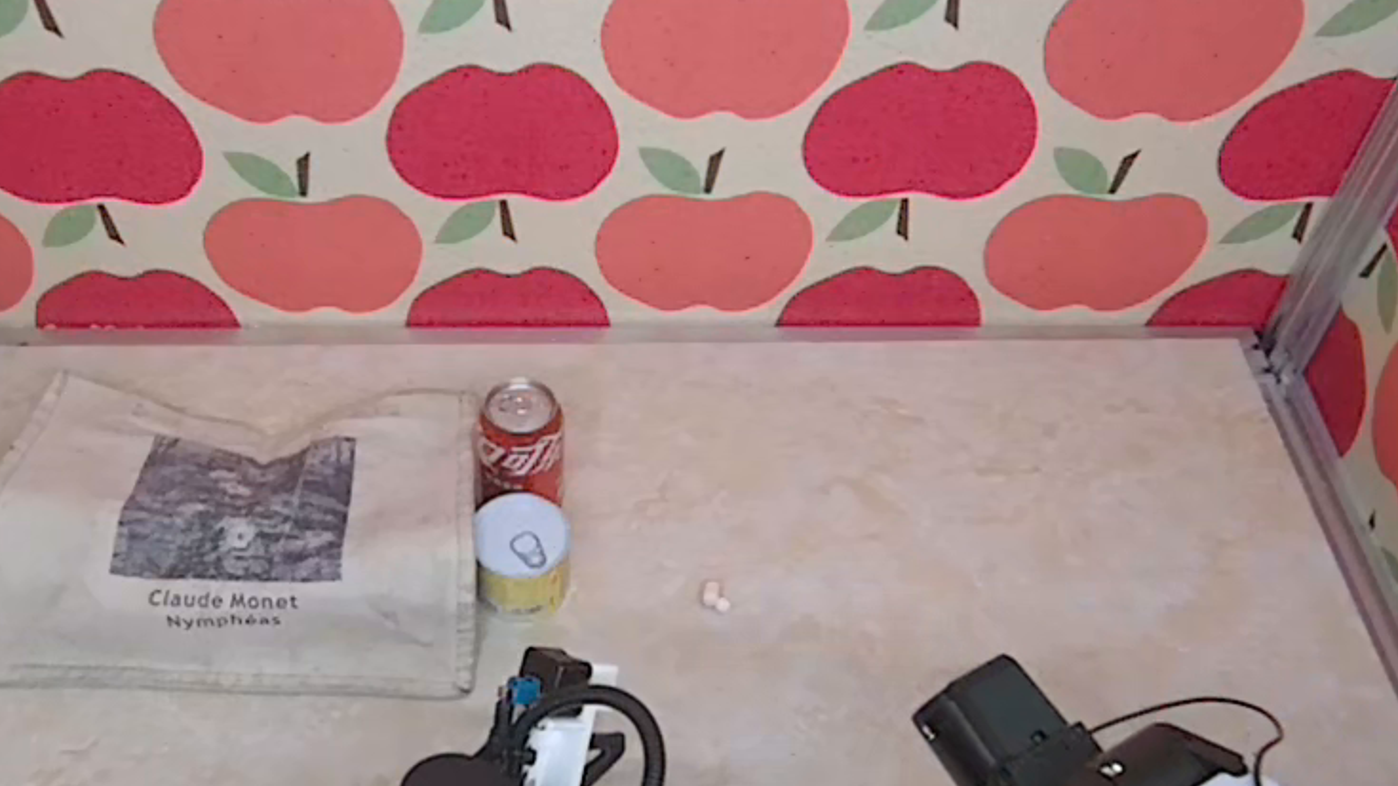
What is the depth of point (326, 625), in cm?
100.1
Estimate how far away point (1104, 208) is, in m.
1.179
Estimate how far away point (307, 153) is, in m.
1.143
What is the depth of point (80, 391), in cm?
114.3
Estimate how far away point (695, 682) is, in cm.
102.3
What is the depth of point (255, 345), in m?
1.258
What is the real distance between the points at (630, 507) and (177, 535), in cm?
35.4
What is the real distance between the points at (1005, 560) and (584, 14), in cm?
53.1
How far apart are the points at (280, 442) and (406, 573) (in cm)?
21.1
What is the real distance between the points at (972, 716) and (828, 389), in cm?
53.6
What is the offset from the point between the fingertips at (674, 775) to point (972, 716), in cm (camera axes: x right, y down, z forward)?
14.2, -5.6, -11.7
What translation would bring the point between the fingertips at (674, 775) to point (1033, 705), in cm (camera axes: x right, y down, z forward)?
17.1, -6.3, -12.3
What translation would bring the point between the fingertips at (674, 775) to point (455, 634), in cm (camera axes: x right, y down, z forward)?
-14.2, -6.2, 18.1
